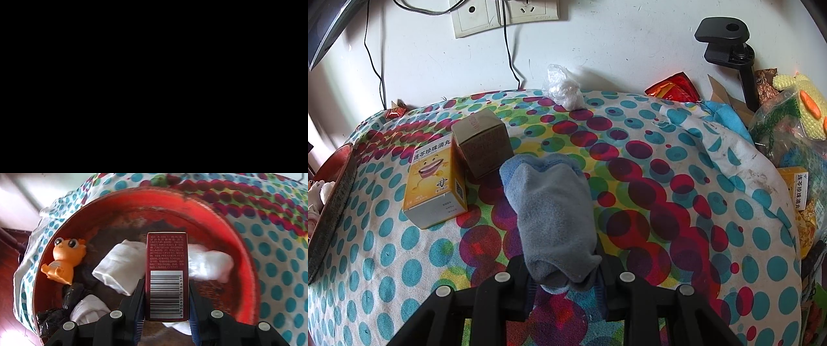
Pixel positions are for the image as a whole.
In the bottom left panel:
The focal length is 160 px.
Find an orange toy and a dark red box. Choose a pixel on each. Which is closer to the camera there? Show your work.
Orange toy: pixel (64, 261), depth ≈ 19.8 cm
Dark red box: pixel (167, 275), depth ≈ 10.0 cm
Compare the depths: 10.0 < 19.8
Answer: dark red box
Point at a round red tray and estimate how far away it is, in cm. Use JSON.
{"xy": [243, 249], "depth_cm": 18.9}
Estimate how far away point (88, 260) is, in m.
0.24
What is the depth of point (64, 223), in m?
0.23
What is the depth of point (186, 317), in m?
0.09
